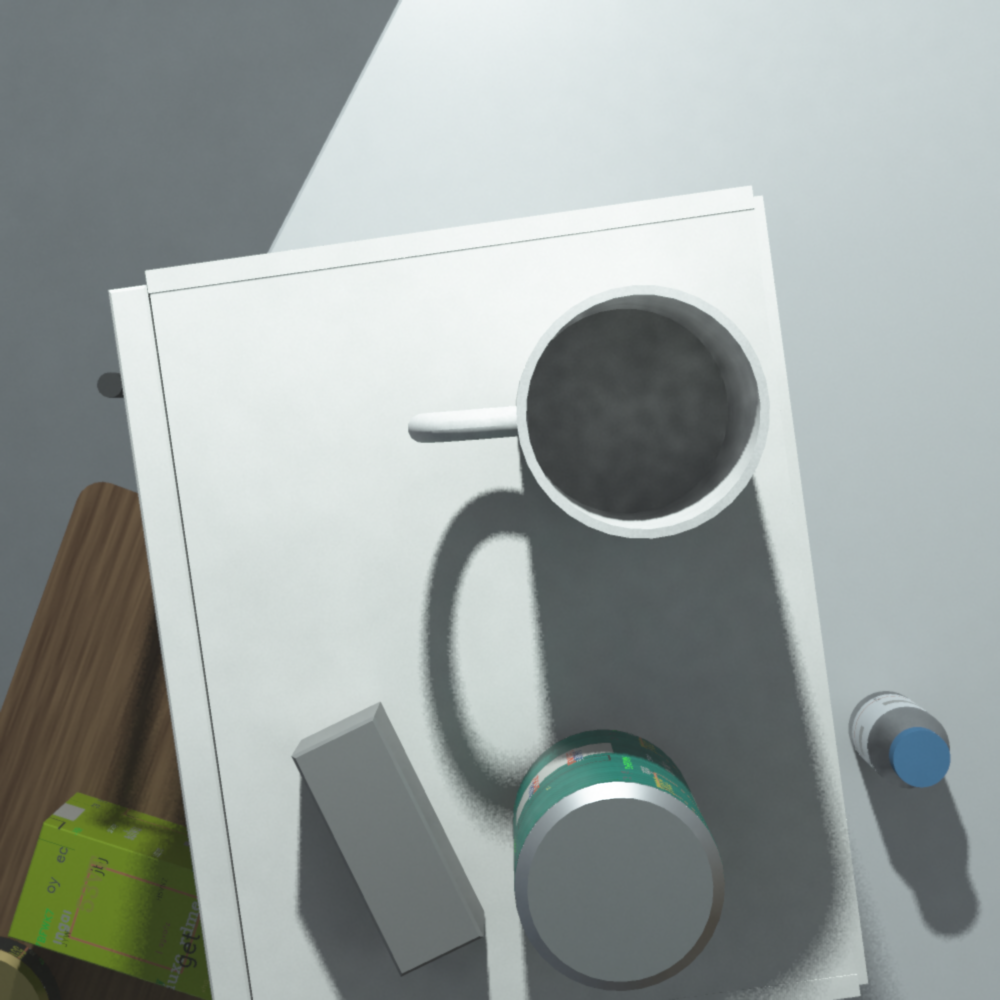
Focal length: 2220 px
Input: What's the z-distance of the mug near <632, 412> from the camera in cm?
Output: The depth is 80.2cm.
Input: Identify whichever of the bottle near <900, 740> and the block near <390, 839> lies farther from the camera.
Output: That would be the bottle.
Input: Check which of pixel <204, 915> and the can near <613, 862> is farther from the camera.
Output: Pixel <204, 915> is deeper.
